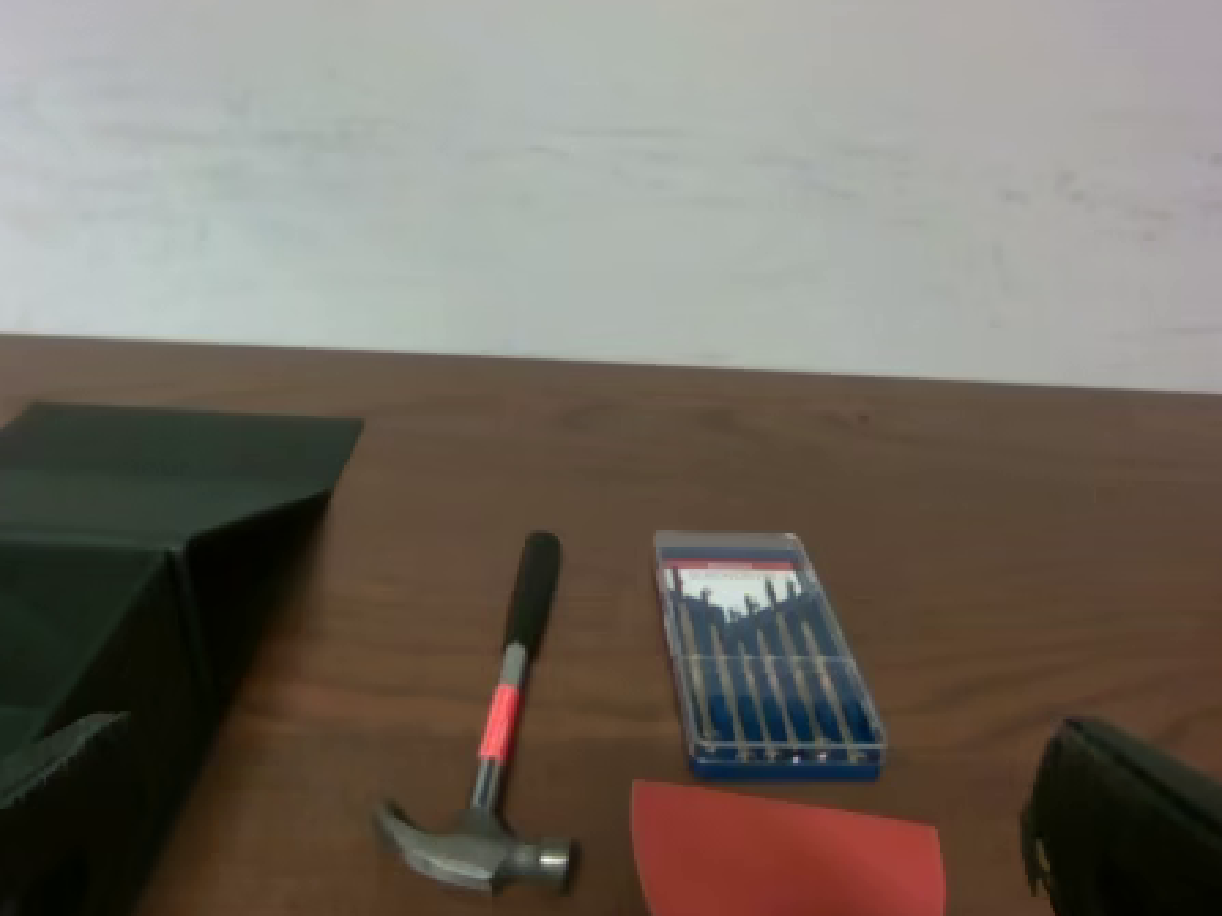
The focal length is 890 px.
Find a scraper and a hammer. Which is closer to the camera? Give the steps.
Scraper: pixel (788, 868), depth ≈ 26.4 cm
Hammer: pixel (485, 780), depth ≈ 29.1 cm
Compare the depths: 26.4 < 29.1
Closer: scraper
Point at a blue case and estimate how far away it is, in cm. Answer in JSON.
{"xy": [766, 657], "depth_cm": 35.4}
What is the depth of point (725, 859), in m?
0.266
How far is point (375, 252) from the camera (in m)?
0.587
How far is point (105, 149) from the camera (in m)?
0.556
